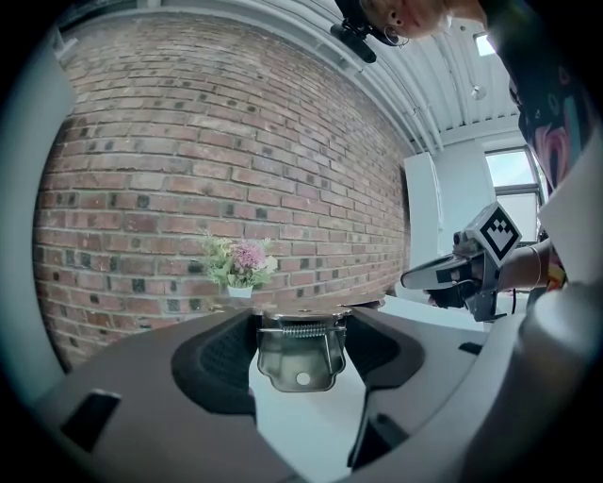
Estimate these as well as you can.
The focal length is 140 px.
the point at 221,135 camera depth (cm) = 39.5
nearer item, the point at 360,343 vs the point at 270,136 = point at 360,343
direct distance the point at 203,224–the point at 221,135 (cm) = 31.9
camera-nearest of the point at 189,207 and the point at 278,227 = point at 189,207
